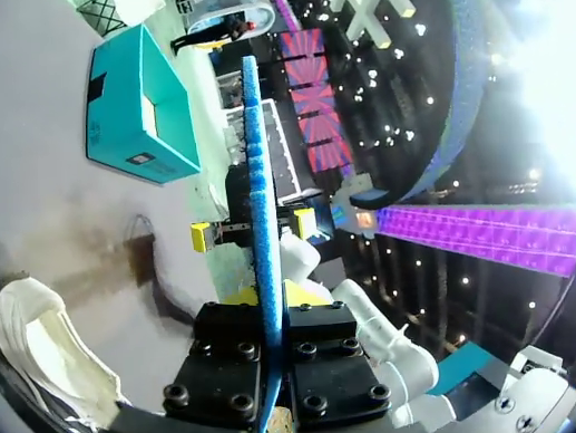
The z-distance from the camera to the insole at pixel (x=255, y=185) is 0.08 m.
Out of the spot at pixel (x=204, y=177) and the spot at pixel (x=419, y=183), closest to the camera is the spot at pixel (x=204, y=177).
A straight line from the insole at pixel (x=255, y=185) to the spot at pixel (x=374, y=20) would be 6.35 m long.
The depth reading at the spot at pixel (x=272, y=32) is 5.65 m.
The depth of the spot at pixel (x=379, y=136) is 5.83 m.
